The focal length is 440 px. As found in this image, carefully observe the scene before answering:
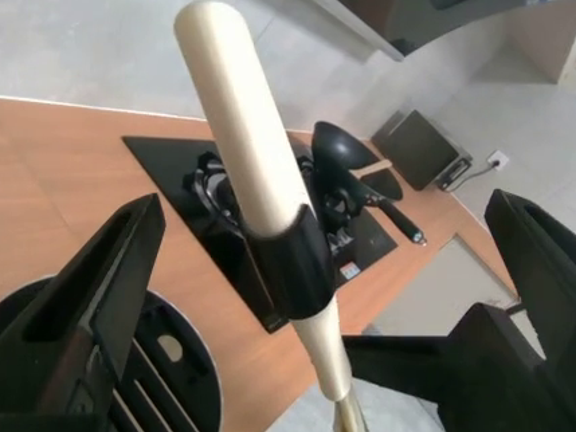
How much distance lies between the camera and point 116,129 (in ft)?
2.40

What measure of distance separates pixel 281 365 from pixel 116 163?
1.281 ft

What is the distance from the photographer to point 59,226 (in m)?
0.53

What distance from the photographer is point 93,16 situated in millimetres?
613

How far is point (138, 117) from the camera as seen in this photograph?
2.605ft

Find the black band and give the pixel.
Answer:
(294, 259)

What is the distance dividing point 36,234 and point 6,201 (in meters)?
0.05

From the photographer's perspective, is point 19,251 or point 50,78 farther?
point 50,78

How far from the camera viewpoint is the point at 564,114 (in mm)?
1490

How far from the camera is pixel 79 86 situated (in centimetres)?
68.8

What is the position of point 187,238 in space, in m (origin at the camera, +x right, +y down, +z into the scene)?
(-0.144, 0.032, 0.628)

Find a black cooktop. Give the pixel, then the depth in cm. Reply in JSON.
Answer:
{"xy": [169, 153], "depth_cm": 75.4}

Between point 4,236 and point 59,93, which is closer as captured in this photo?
point 4,236

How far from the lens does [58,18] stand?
0.58 meters

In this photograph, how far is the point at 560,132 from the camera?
4.903 feet

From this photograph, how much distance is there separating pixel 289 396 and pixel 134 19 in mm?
585

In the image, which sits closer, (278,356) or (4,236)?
(4,236)

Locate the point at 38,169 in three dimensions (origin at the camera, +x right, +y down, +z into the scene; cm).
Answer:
(-32.0, -5.9, 56.3)

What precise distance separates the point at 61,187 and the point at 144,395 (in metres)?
0.40
